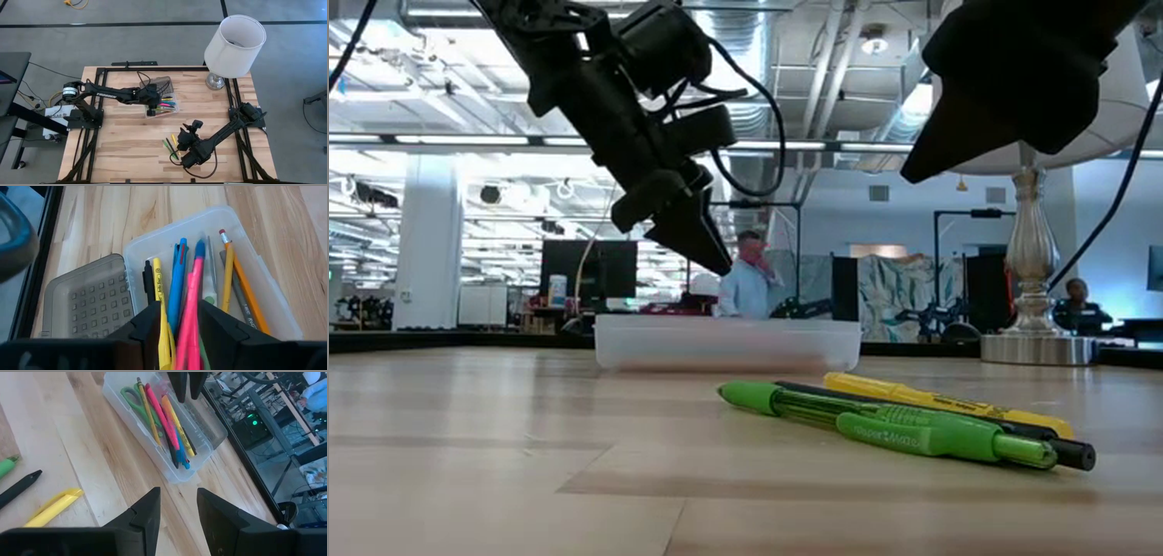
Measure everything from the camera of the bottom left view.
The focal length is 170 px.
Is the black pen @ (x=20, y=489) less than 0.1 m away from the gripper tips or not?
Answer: no
